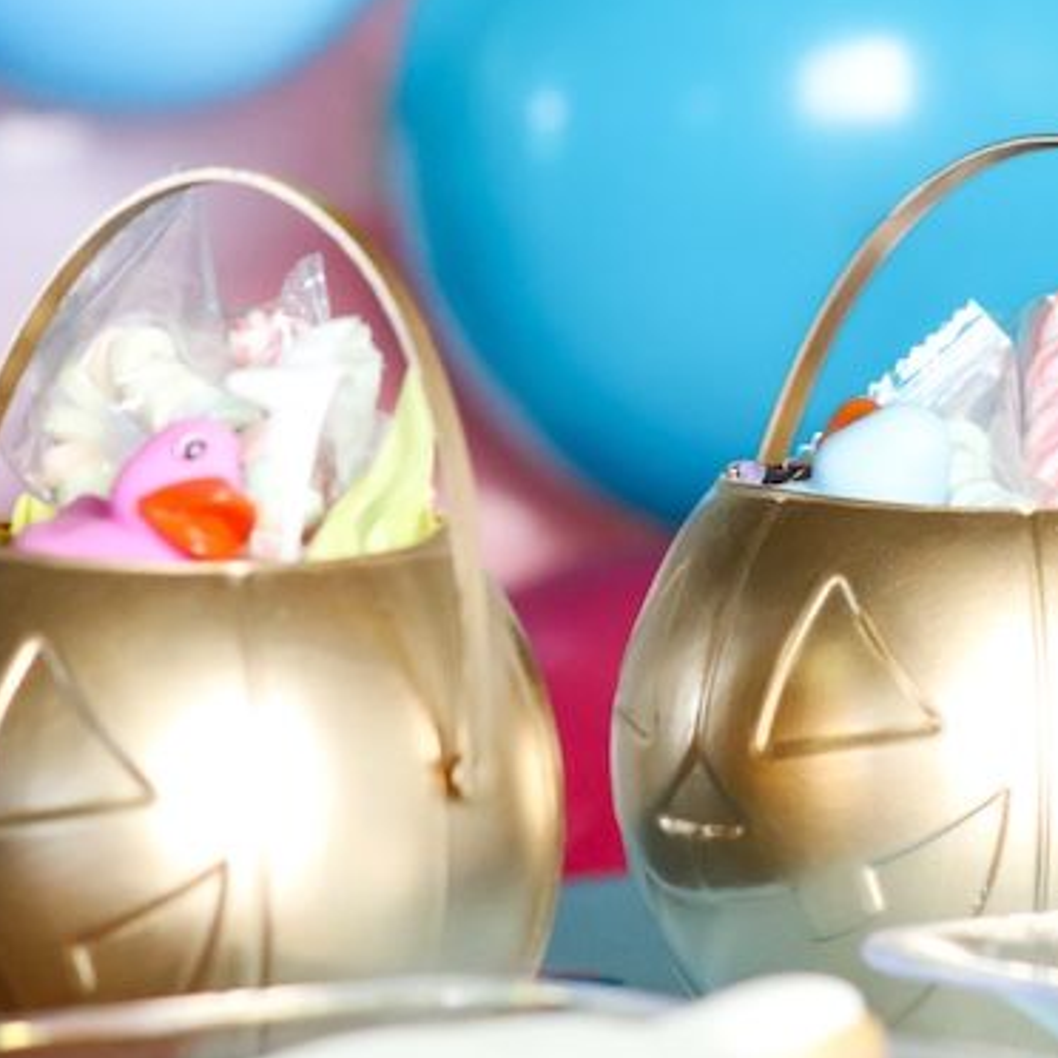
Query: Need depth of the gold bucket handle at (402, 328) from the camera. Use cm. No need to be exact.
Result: 89 centimeters
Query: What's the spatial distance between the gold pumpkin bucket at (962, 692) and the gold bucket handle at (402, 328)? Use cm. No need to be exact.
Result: 13 centimeters
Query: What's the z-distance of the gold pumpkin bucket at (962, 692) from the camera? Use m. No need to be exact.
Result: 0.90 meters
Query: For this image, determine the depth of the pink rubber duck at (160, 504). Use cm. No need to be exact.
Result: 88 centimeters
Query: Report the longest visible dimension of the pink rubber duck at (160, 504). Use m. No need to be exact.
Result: 0.05 meters
